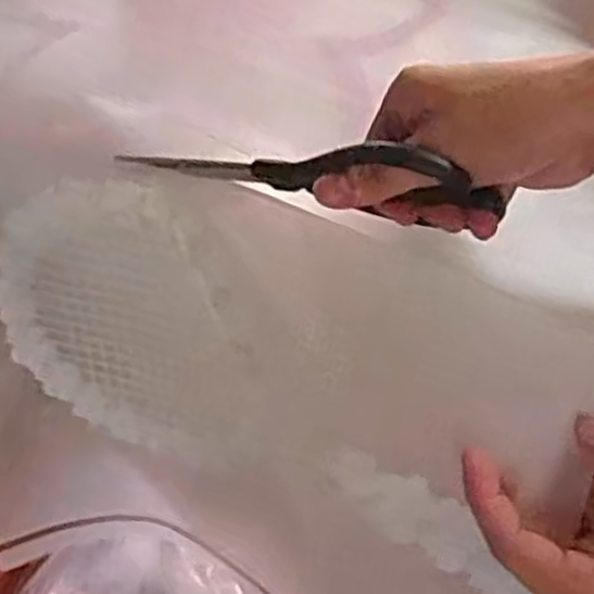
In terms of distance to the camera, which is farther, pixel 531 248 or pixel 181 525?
pixel 181 525

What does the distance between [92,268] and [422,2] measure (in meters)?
0.261

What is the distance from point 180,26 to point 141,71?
4.5 centimetres

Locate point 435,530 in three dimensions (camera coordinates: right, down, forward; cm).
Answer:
(5.9, 10.0, 35.0)

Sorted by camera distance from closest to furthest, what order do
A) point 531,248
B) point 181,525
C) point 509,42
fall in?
point 531,248, point 509,42, point 181,525

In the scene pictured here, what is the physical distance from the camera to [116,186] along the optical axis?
459mm

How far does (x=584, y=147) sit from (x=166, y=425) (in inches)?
12.23

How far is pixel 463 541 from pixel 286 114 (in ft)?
0.819

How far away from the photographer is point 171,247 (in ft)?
1.497

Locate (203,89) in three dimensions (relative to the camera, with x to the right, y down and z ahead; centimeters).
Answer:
(-4.9, -11.4, 48.5)

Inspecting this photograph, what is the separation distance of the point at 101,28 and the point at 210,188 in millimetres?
162

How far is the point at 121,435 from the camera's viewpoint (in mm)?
560

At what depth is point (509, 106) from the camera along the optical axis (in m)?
0.334

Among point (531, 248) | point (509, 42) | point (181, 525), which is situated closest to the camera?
point (531, 248)

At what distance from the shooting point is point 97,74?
49.8 centimetres

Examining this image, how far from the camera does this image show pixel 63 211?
1.581 ft

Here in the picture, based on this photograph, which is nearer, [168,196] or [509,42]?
[168,196]

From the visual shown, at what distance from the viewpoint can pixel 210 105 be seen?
47.4cm

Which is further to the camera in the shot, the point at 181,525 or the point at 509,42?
the point at 181,525

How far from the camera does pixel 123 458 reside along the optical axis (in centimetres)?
56.4

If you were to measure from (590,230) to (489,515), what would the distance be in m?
0.182

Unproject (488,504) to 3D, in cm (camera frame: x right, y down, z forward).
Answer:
(7.7, 8.4, 32.7)

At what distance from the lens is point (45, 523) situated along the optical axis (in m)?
0.557
